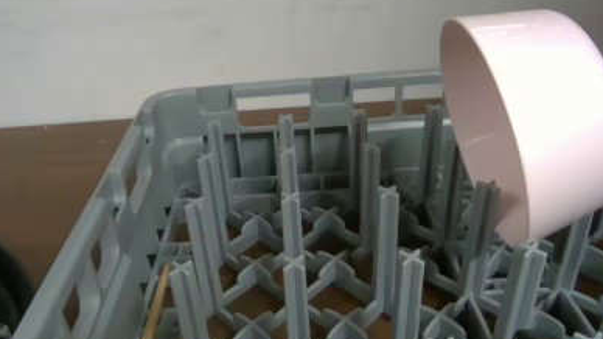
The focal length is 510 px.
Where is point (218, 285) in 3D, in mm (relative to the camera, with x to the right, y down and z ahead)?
(-54, 74, 321)

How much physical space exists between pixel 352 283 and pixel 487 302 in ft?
0.270

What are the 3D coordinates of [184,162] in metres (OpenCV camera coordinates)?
(-0.105, -0.006, 0.439)

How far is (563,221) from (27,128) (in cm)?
61.5

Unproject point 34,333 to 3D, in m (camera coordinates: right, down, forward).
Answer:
(-0.107, 0.066, 0.192)

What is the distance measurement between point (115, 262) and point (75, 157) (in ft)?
1.012

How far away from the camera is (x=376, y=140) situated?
43.9cm

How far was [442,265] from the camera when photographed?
14.27 inches

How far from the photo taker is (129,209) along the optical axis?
316 millimetres

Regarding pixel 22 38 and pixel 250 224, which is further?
pixel 22 38

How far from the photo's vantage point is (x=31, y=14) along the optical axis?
1.854 ft

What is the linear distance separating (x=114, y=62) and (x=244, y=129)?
26.4 centimetres

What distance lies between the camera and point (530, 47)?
227mm

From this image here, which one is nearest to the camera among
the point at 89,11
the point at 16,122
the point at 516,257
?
the point at 516,257

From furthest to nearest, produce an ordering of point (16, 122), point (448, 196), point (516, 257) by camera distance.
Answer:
point (16, 122) > point (448, 196) > point (516, 257)

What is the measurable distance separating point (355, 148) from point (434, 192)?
0.072m

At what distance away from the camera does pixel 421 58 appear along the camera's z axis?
61.8 cm

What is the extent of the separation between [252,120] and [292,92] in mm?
45

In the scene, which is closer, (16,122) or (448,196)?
(448,196)

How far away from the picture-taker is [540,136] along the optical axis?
21.6 cm

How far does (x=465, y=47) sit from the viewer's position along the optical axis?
26.3cm

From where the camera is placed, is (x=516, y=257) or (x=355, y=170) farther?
(x=355, y=170)

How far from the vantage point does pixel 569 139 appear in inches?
8.62
